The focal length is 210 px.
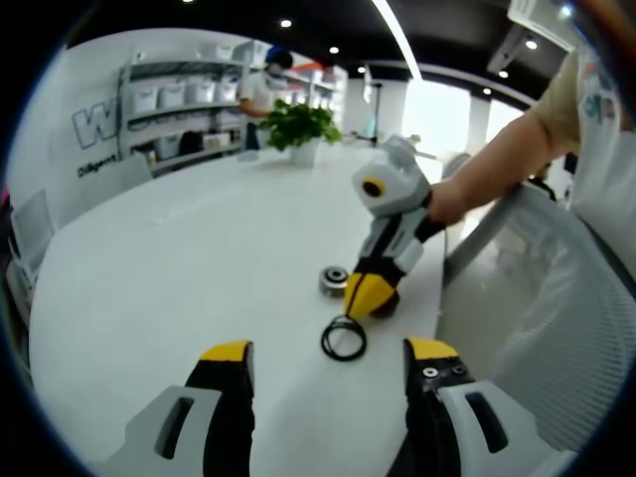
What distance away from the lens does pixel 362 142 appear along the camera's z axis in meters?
1.910

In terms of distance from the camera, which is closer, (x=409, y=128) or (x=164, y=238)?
(x=164, y=238)

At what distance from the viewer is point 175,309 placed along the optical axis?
0.208 m

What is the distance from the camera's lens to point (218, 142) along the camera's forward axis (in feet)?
6.825

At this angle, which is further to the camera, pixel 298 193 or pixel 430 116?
pixel 430 116

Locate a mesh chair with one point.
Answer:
[537, 328]

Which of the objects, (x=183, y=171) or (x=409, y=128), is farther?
(x=409, y=128)

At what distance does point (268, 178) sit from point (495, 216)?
0.671m

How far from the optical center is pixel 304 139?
0.785 metres

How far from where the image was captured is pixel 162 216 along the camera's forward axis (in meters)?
0.427

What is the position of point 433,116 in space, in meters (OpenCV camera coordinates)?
(2.552, -2.993, 3.814)

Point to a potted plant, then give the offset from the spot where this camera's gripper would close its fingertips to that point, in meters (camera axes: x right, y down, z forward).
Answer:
(298, 127), offset (-0.109, -0.534, 0.648)

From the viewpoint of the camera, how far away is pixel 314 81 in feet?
9.214

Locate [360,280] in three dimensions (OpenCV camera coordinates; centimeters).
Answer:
(3.6, 3.7, 21.1)

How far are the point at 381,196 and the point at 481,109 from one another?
18.359ft

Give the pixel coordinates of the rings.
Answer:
(344, 338)

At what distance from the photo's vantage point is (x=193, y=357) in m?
0.162

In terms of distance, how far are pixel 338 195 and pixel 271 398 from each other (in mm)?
506

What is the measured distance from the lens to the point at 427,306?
9.52 inches

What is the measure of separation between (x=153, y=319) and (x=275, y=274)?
0.596 feet
